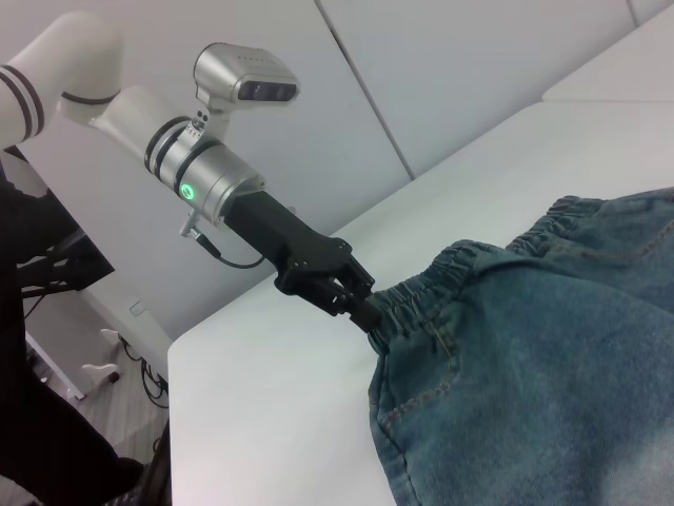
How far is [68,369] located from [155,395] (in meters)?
0.716

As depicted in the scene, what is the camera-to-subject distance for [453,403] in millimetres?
406

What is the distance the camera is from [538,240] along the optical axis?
1.700ft

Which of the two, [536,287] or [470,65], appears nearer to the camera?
[536,287]

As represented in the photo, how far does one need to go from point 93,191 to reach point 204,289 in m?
0.186

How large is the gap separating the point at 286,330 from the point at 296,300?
61 mm

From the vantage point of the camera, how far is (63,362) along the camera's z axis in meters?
3.080

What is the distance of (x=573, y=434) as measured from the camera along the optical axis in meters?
0.339

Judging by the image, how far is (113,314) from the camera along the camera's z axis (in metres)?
1.908

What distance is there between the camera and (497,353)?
1.382 feet

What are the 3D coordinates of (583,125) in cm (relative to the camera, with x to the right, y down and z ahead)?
(26.6, -14.2, 71.1)

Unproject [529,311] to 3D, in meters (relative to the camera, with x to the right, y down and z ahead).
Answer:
(0.124, 0.038, 0.428)

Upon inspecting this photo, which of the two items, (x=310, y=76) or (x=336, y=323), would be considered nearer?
(x=336, y=323)

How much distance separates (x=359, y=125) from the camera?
832mm

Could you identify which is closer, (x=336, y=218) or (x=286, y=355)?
(x=286, y=355)

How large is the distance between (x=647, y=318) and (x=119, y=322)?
177.7 centimetres

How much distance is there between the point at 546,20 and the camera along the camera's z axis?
2.820 ft

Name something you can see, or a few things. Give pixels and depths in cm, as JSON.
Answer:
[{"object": "gathered waist", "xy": [453, 269], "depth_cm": 51.0}]
